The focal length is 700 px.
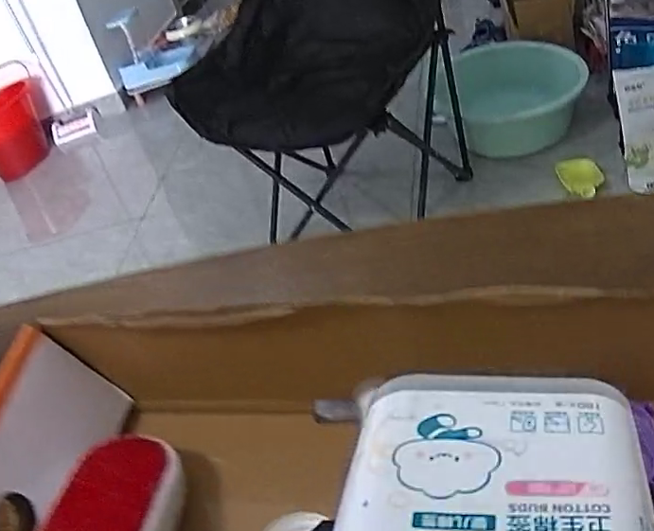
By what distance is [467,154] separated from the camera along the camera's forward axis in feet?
5.388

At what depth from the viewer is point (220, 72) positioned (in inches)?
57.35

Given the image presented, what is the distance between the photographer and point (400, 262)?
38.7 centimetres

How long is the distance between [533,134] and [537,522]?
5.319ft

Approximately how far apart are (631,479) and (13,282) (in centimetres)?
220.7

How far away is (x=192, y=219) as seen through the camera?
1948 millimetres

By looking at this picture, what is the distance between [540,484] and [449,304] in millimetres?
152

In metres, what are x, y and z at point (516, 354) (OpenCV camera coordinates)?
(0.075, 0.035, 0.270)

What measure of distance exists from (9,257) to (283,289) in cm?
206.8

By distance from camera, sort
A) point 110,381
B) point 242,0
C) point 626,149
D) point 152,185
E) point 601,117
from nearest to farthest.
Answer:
point 110,381, point 626,149, point 242,0, point 601,117, point 152,185

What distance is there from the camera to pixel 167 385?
34.0 centimetres

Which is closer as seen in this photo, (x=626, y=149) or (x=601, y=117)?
(x=626, y=149)

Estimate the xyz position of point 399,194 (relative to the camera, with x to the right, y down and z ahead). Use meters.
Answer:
(0.172, -0.172, 1.699)

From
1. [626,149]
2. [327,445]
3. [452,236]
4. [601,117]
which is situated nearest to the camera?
[327,445]

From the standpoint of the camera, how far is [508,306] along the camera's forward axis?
0.254m

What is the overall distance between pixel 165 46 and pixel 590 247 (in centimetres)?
266.1

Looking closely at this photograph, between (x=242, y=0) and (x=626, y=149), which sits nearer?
(x=626, y=149)

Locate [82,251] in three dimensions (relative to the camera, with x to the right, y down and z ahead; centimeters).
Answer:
(-73.9, -6.0, 203.8)

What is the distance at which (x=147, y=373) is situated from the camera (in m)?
0.338

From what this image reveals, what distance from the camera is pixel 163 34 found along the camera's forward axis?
285.3 centimetres

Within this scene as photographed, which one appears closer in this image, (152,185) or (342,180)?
(342,180)

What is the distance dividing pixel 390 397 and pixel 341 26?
1447mm

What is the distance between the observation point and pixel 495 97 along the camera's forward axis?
1.758 meters
